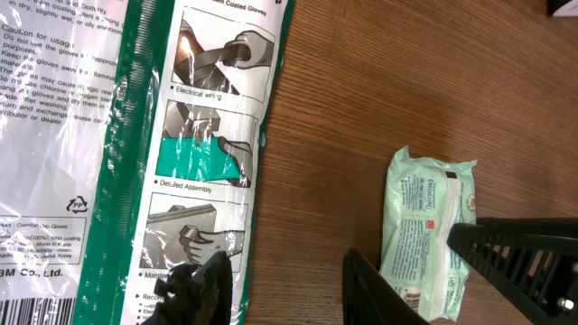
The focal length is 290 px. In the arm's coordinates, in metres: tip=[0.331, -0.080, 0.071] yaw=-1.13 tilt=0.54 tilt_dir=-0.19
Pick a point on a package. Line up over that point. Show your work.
Package: at (201, 57)
Going straight down, the gripper lands at: (245, 220)
Gap right in the image ~ -0.023 m
Gap up in the image ~ 0.086 m
Image right, in the arm's axes = (cos(yaw), sin(yaw)) = (cos(-1.13), sin(-1.13)) = (0.427, -0.904)
Image up, in the arm's axes = (-sin(yaw), cos(yaw)) = (0.904, 0.427)
Move = gap right * image right + gap up * image up = -0.023 * (0.427, -0.904) + 0.086 * (0.904, 0.427) = (0.068, 0.058) m
Target = tip + move = (0.331, -0.080) + (0.068, 0.058) = (0.399, -0.022) m
Distance to move = sqrt(0.068**2 + 0.058**2) = 0.089 m
Lined up already (within 0.02 m)? 0.089 >= 0.02, so no
